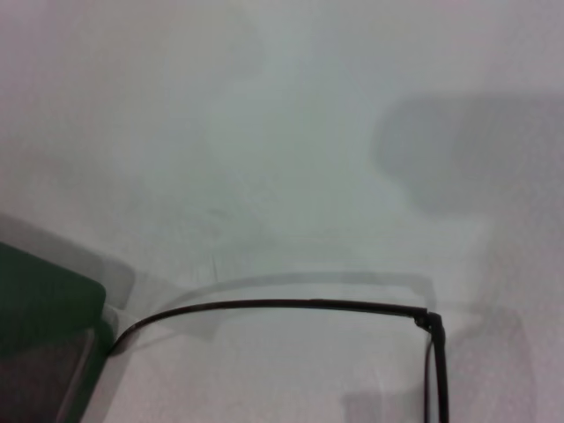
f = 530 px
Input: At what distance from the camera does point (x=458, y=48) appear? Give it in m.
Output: 0.269
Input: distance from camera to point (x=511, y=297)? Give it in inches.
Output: 9.3
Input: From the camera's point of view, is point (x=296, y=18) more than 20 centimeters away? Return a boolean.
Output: true
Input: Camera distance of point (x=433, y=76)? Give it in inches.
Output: 10.5
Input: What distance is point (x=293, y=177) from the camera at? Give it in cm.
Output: 26.8
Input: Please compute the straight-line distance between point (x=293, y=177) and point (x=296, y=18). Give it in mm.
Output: 89
